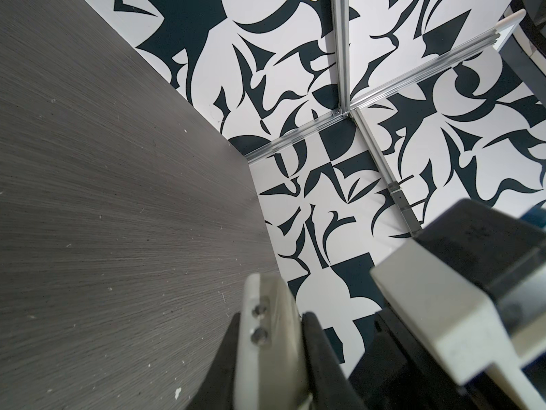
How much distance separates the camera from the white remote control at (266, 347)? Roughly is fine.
Around 7 centimetres.
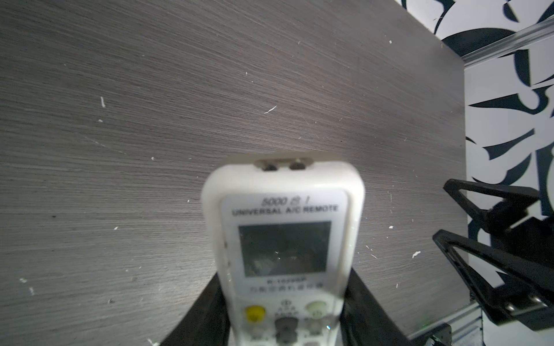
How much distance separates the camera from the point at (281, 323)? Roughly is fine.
Around 8 centimetres.
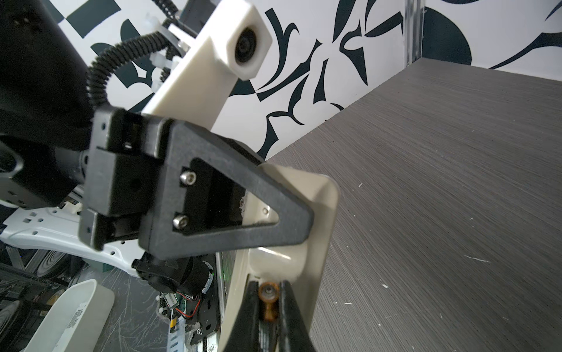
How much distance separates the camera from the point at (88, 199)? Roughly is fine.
Around 9 centimetres.
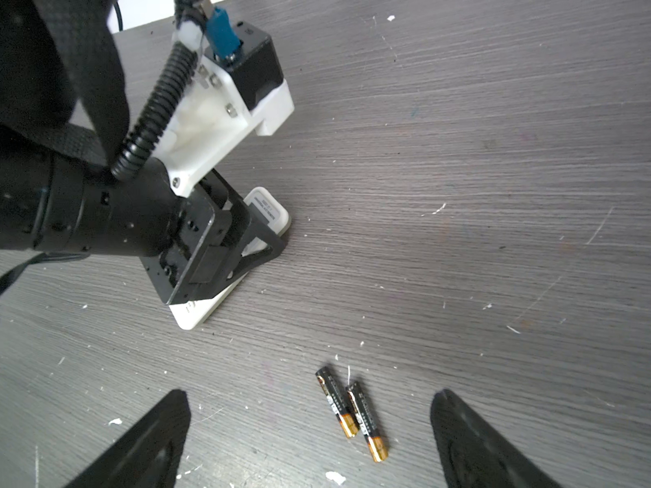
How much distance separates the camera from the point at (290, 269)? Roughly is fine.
Around 24 centimetres.
